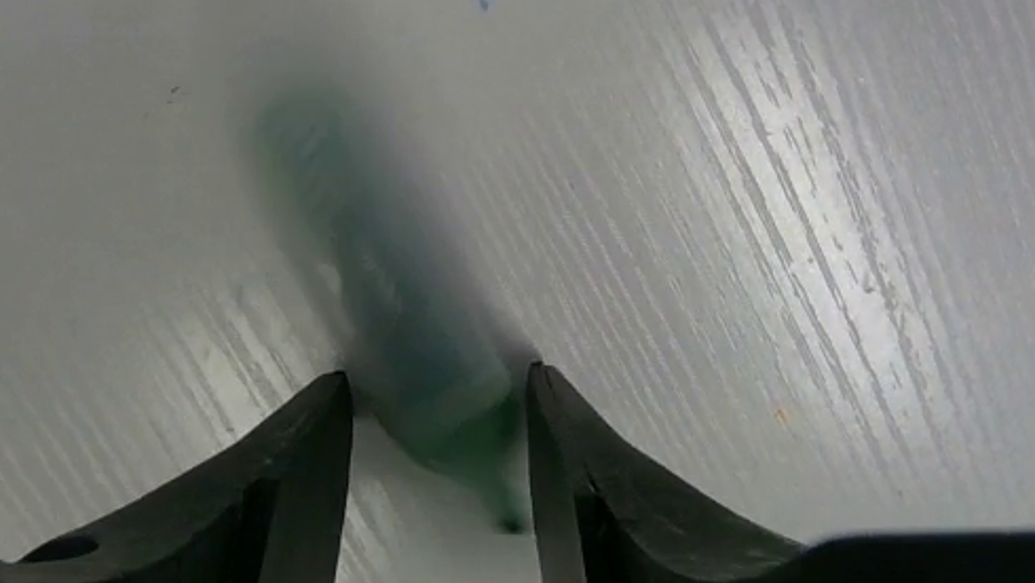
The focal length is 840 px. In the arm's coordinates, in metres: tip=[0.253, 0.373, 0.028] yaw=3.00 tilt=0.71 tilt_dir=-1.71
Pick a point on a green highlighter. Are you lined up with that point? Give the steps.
Green highlighter: pixel (436, 383)
Where the gripper would land if it went straight down: (437, 385)
Gap right in the picture ~ -0.001 m
Gap up in the picture ~ 0.001 m
Picture right, in the arm's axes = (cos(yaw), sin(yaw)) = (cos(3.00), sin(3.00)) = (-0.990, 0.141)
Picture up, in the arm's axes = (-sin(yaw), cos(yaw)) = (-0.141, -0.990)
Move = gap right * picture right + gap up * picture up = -0.001 * (-0.990, 0.141) + 0.001 * (-0.141, -0.990) = (0.001, -0.001) m
Goal = tip + move = (0.253, 0.373) + (0.001, -0.001) = (0.254, 0.372) m
Distance to move = sqrt(0.001**2 + (-0.001)**2) = 0.001 m
Lined up (within 0.02 m)? 0.001 < 0.02, so yes
